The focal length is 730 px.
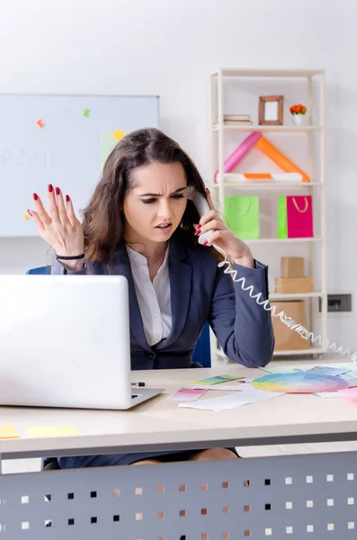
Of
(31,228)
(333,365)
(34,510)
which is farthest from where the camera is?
(31,228)

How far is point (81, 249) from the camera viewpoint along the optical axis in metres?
1.79

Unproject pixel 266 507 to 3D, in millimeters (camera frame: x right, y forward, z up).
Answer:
(156, 1294, -420)

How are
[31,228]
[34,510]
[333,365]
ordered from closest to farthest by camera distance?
[34,510]
[333,365]
[31,228]

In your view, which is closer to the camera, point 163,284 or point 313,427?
point 313,427

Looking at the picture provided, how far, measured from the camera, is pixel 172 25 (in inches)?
187

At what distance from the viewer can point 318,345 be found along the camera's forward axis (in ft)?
16.1

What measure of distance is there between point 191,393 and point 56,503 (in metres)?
0.38

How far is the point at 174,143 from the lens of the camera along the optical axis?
2.02m

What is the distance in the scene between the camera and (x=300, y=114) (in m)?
4.78

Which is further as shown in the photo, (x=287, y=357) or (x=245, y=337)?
(x=287, y=357)

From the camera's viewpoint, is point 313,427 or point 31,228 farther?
point 31,228

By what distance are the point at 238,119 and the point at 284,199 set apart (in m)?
0.59

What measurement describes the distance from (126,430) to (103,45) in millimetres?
3886

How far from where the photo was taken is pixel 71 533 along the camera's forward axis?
1.22 meters

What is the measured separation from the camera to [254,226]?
4.71 metres

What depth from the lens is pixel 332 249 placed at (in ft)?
16.4

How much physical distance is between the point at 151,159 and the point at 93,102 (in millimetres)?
2672

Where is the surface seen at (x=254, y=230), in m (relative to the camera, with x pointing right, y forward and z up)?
(0.49, 4.71, 0.25)

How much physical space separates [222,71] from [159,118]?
1.63ft

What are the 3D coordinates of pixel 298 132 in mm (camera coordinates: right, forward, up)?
(818, 4992, 937)

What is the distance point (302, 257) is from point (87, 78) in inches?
71.7

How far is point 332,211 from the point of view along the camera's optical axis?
5012 mm
